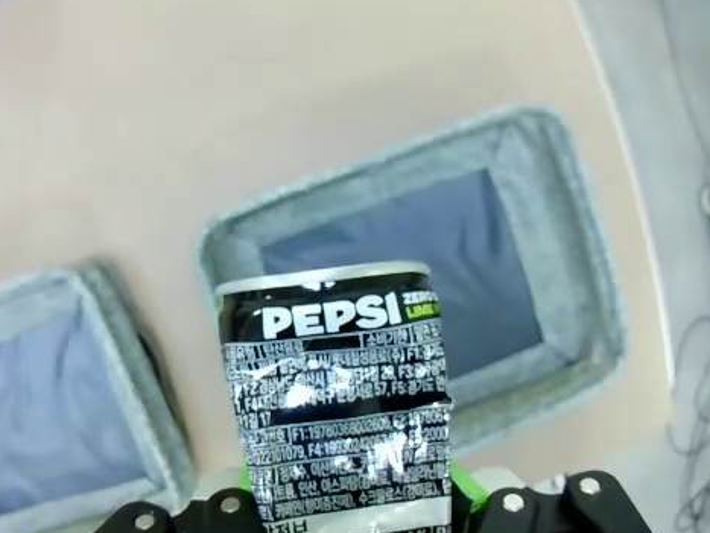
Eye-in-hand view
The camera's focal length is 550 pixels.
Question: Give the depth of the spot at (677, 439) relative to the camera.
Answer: roughly 1332 millimetres

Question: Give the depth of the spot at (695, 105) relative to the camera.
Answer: roughly 1320 millimetres

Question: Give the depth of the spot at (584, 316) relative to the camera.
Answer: roughly 428 millimetres

